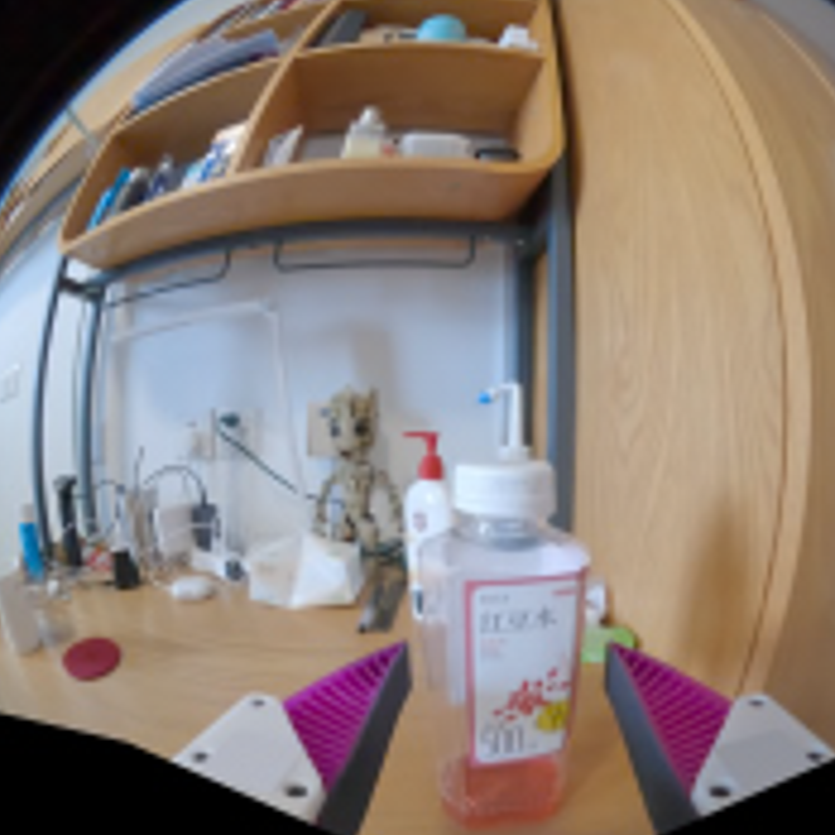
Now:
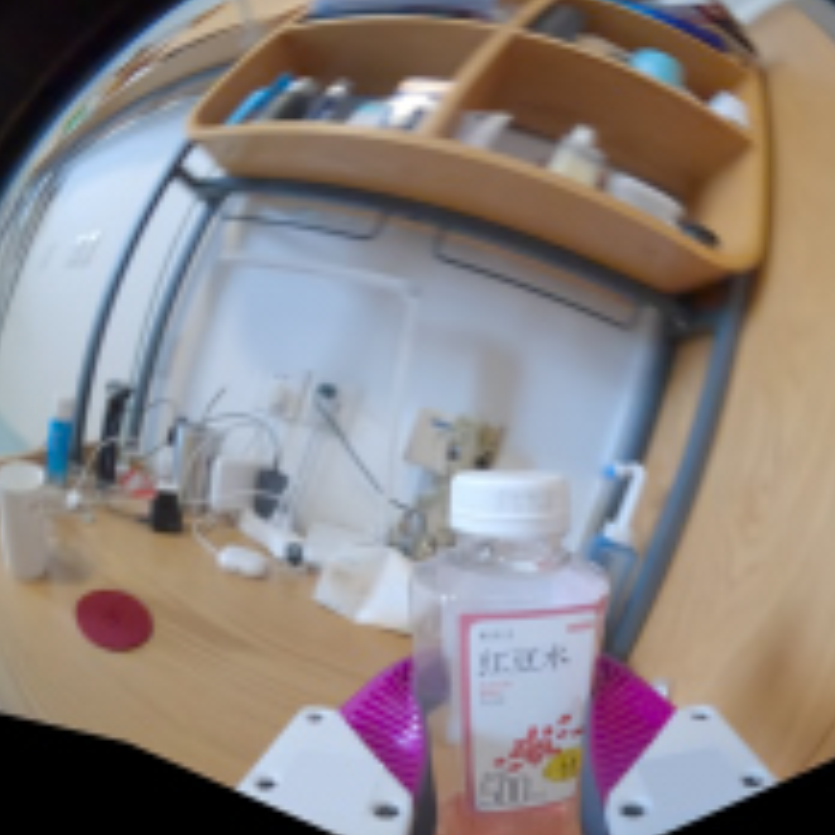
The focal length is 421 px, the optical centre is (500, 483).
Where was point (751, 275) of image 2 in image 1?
[567, 171]
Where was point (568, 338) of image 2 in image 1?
[427, 295]
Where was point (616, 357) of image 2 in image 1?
[475, 295]
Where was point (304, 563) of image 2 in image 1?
[244, 574]
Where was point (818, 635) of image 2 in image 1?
[715, 471]
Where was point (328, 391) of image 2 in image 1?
[231, 420]
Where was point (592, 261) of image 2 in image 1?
[416, 218]
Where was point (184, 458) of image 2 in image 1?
[128, 518]
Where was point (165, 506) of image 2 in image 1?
[122, 563]
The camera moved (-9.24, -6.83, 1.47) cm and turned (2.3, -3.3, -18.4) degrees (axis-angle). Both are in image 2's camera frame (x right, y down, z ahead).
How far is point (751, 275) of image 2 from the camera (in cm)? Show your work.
Match in image 1: (567, 171)
Lens distortion: too large to triangulate
Estimated depth ≈ 43.7 cm
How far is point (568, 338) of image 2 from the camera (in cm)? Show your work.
Match in image 1: (427, 295)
Lens distortion: too large to triangulate
Estimated depth ≈ 63.5 cm
